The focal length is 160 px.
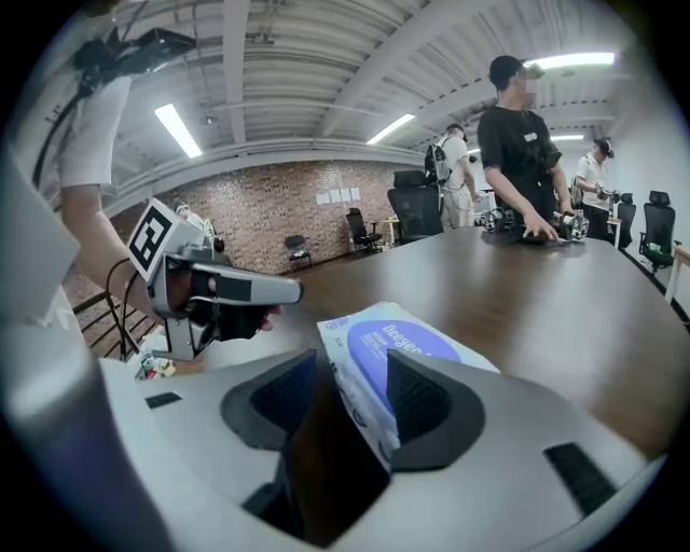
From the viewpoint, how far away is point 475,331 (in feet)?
0.51

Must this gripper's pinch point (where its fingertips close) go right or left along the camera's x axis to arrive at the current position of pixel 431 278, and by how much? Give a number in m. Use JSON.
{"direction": "right", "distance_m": 0.181}

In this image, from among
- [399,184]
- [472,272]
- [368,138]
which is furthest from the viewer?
[368,138]

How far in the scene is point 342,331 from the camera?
175mm

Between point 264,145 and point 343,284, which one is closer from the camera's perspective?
point 343,284

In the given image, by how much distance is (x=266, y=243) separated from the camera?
3150 millimetres

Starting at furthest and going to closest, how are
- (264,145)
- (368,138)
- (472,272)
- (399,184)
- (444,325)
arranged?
(368,138) → (264,145) → (399,184) → (472,272) → (444,325)

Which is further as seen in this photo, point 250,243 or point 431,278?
point 250,243

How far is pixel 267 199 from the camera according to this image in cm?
296.6

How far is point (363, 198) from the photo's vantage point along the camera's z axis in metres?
3.97

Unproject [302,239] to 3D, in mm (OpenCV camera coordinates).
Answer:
(-927, -674, 3378)

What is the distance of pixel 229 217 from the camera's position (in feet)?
8.80

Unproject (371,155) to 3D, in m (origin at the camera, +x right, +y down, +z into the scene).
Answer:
(0.672, -3.021, 3.696)

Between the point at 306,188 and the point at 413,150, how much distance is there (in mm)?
3410

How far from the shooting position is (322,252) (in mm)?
3776

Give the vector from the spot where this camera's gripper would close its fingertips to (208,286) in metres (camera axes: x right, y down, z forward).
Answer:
(-0.122, -0.039, 0.020)

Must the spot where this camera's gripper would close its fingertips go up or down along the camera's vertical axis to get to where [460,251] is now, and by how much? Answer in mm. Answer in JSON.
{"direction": "up", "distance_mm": 111}

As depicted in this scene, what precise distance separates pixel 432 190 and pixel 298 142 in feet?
9.16

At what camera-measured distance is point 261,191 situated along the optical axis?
2863 millimetres

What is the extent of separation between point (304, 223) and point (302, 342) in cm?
353.0

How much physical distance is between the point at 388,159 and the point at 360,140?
3.233ft

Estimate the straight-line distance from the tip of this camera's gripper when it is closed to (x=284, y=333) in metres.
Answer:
0.16

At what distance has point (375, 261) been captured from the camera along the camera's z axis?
0.49m

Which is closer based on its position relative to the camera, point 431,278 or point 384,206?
point 431,278

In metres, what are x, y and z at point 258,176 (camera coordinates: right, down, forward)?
(-1.759, -1.913, 2.765)

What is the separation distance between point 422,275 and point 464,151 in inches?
65.62

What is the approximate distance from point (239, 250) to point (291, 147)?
2337 millimetres
